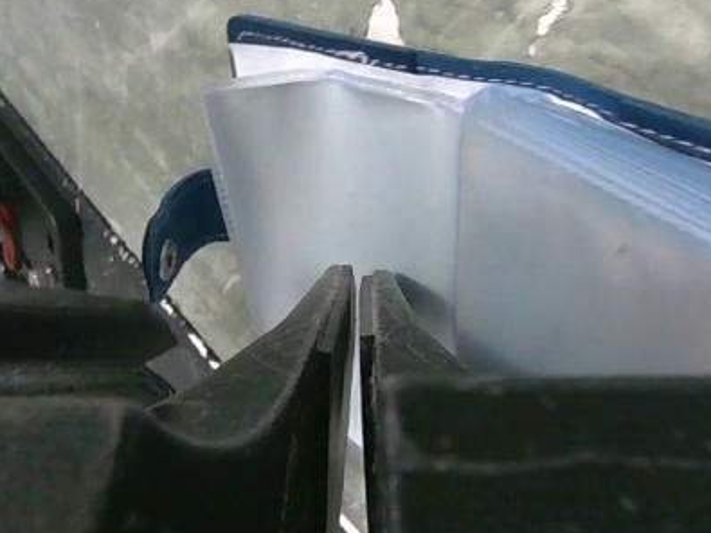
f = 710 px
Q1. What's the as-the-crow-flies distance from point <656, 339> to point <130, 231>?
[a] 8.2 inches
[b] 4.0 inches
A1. [a]

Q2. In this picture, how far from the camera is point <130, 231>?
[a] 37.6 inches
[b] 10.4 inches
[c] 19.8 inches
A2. [b]

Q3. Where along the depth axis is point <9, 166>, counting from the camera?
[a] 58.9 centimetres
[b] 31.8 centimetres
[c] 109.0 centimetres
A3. [b]

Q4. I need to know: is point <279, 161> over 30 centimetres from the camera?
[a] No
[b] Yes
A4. [a]

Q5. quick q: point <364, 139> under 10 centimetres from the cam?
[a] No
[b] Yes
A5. [a]

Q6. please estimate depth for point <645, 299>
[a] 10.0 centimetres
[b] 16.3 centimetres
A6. [a]

